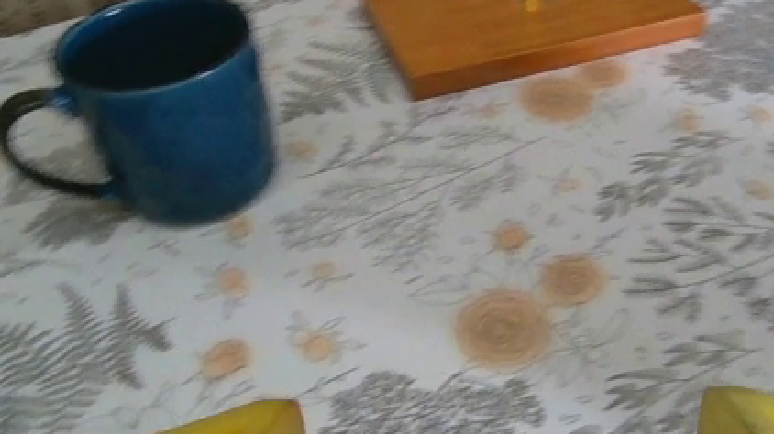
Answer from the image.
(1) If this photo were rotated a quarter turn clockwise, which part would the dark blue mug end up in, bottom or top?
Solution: Top
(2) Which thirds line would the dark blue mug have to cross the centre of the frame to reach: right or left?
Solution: Right
